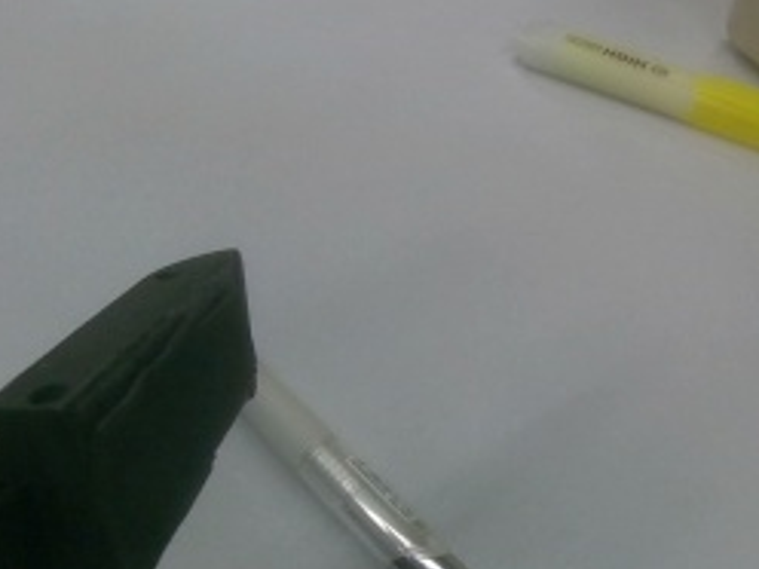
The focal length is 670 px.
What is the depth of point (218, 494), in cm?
15.2
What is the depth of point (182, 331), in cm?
7.5
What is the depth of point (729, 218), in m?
0.237
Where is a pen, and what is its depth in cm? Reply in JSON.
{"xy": [387, 533], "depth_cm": 14.7}
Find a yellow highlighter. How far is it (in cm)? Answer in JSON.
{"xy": [726, 105], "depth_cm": 26.6}
